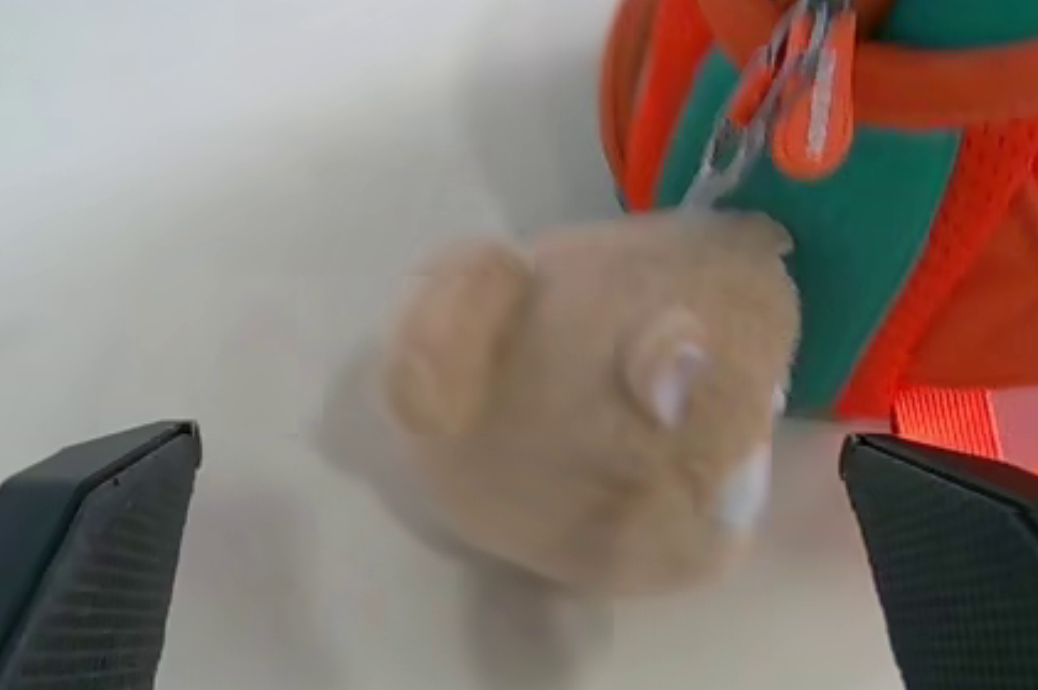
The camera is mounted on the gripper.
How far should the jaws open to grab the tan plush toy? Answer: 5.8 cm
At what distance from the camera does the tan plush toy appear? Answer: 14.2 cm
